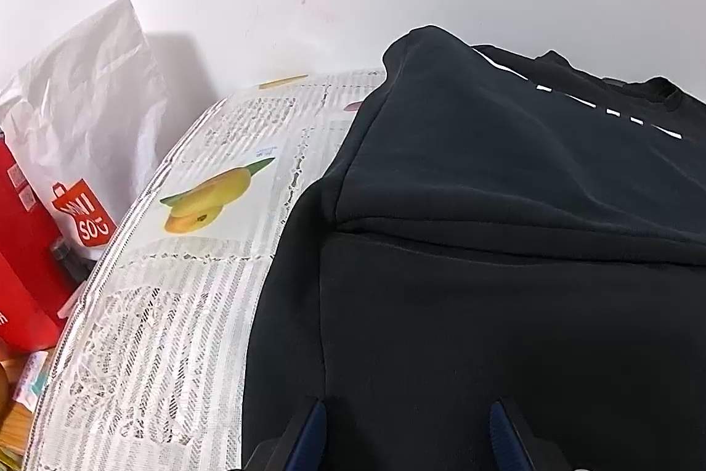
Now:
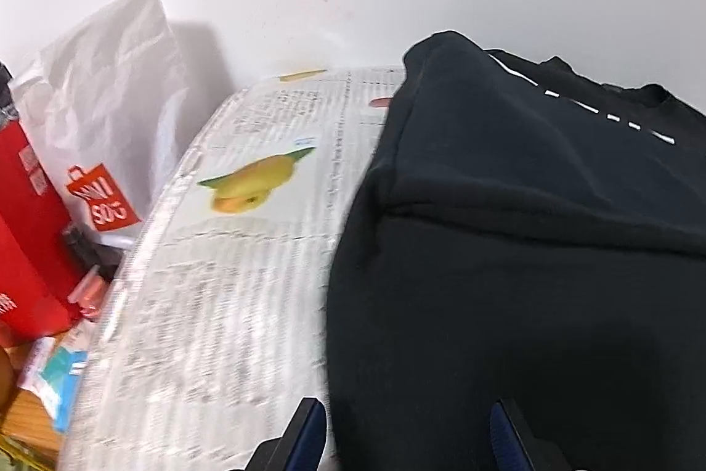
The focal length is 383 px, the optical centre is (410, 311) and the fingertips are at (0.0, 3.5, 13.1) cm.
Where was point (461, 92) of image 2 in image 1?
[436, 91]
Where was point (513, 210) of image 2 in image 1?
[487, 221]
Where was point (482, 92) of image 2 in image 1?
[460, 89]
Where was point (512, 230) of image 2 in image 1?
[487, 244]
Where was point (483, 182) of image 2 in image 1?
[447, 190]
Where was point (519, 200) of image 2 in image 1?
[494, 209]
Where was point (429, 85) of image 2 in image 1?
[402, 85]
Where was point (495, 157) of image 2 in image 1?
[466, 160]
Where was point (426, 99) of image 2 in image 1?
[396, 100]
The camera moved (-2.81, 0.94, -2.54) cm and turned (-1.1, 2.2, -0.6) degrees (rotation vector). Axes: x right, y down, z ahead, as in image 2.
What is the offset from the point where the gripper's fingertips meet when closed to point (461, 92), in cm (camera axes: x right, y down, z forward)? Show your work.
In image 1: (436, 91)
Lens distortion: too large to triangulate
Estimated depth ≈ 26.2 cm
Right of the camera ≈ 4.0 cm
Down from the camera ≈ -17.1 cm
Offset = (right, down, depth) − fingertips = (4.0, -17.1, 26.2) − (0.0, 3.5, 13.1) = (4.0, -20.6, 13.1) cm
Between the fingers? no
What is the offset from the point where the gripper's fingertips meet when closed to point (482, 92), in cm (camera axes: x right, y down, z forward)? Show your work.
In image 1: (460, 89)
Lens distortion: too large to triangulate
Estimated depth ≈ 26.1 cm
Right of the camera ≈ 5.6 cm
Down from the camera ≈ -17.2 cm
Offset = (right, down, depth) − fingertips = (5.6, -17.2, 26.1) − (0.0, 3.5, 13.1) = (5.6, -20.7, 13.0) cm
Between the fingers? no
